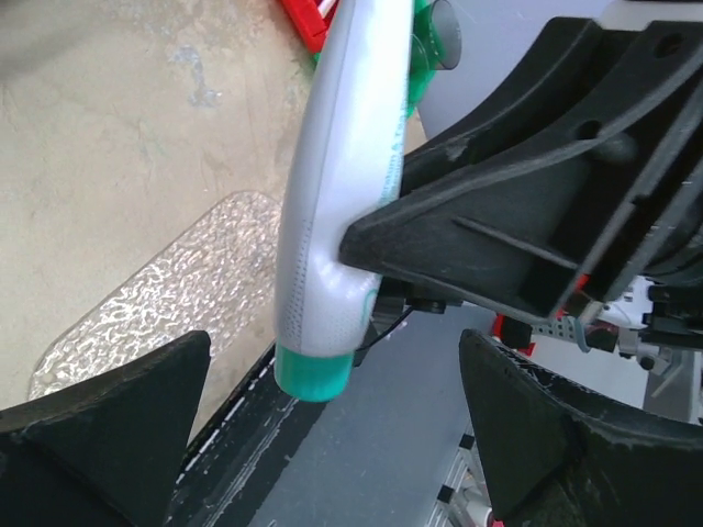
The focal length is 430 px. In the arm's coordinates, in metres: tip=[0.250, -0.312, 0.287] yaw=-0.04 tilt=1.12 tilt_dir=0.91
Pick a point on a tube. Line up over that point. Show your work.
Tube: at (330, 209)
Going straight down, the gripper lands at: (66, 298)
Gap right in the picture ≈ -0.019 m (measured in the arm's xy plane; from this camera angle, the point appears right of the landing spot)
Gap up in the picture ≈ 0.041 m
Picture right, in the arm's axes = (cos(yaw), sin(yaw)) = (cos(-0.04), sin(-0.04)) = (0.999, -0.040)
Picture up, in the arm's axes = (-sin(yaw), cos(yaw)) = (0.040, 0.999)
Move = gap right * picture right + gap up * picture up = -0.019 * (0.999, -0.040) + 0.041 * (0.040, 0.999) = (-0.017, 0.042) m
Target = tip + move = (0.250, -0.312) + (-0.017, 0.042) = (0.233, -0.270) m
Distance to move = sqrt((-0.017)^2 + 0.042^2) = 0.045 m
Already lined up (within 0.02 m)? 0.045 >= 0.02, so no
